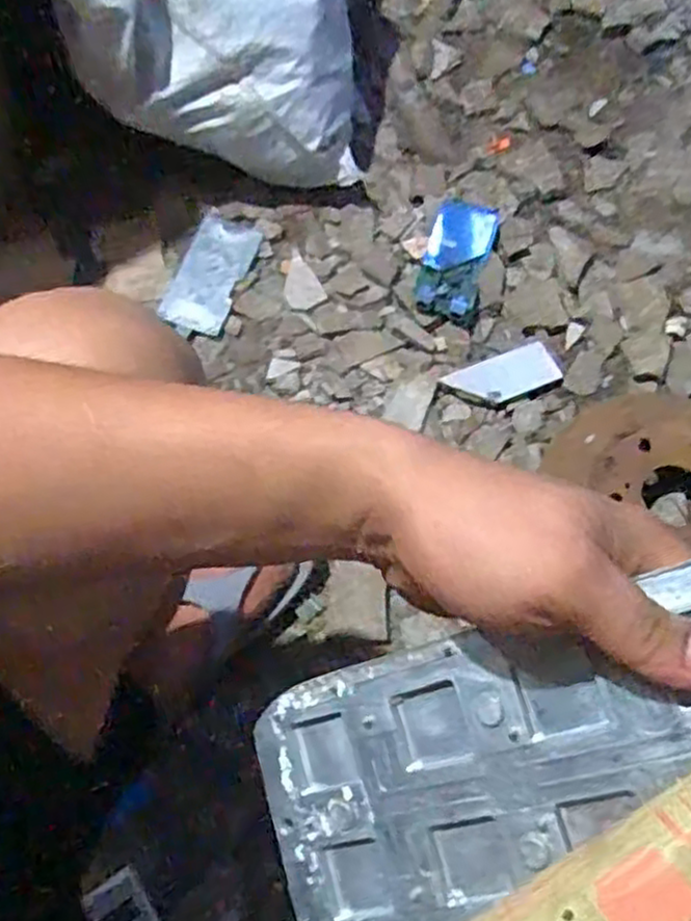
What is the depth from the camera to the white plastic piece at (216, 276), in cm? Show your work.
Edge pixels: (234, 222), (180, 334)
True size across the line of sight ~ 14.2 cm
Size in pixels = sqrt((234 - 180)**2 + (334 - 222)**2) = 124 px
Focal length ~ 770 px
Depth = focal length * true size / size in pixels = 770 * 14.2 / 124 = 88.2 cm
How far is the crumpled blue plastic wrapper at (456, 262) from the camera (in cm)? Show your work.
Edge pixels: (472, 204), (440, 318)
True size across the line of sight ~ 13.4 cm
Size in pixels = sqrt((472 - 440)**2 + (318 - 204)**2) = 118 px
Depth = focal length * true size / size in pixels = 770 * 13.4 / 118 = 87.4 cm
